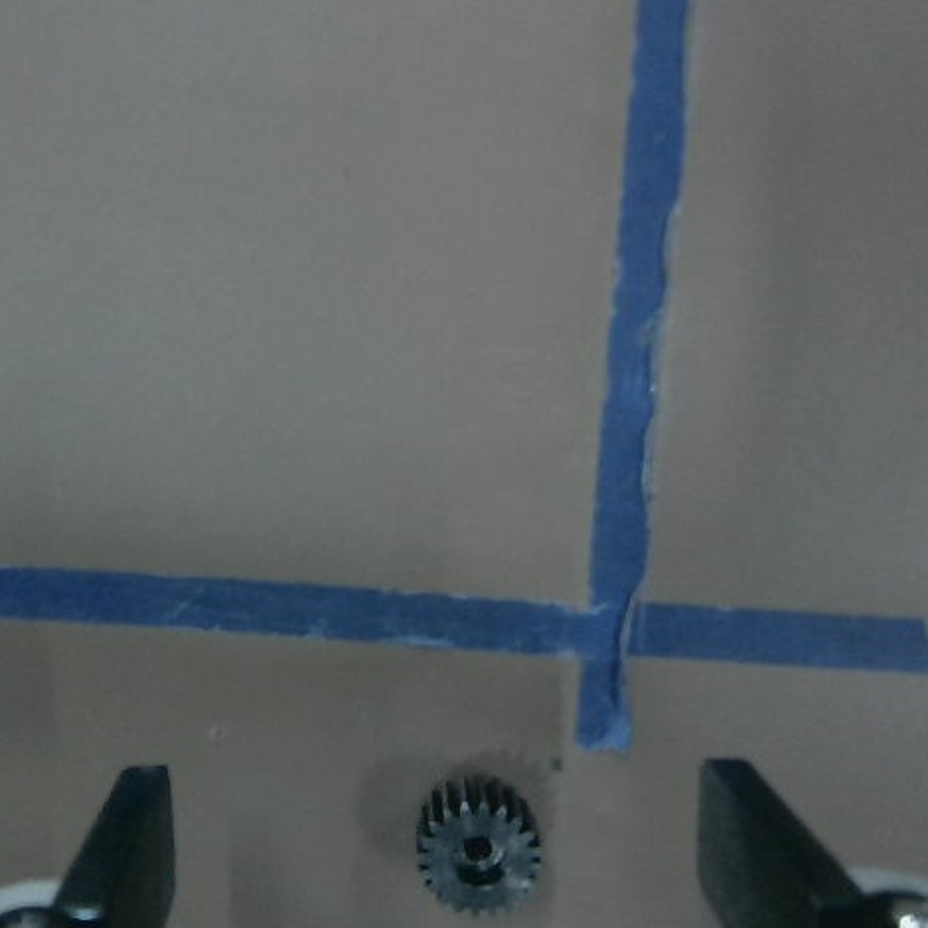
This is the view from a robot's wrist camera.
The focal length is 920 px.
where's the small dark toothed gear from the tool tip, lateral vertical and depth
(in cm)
right by 0.9, down by 1.2 and forward by 0.3

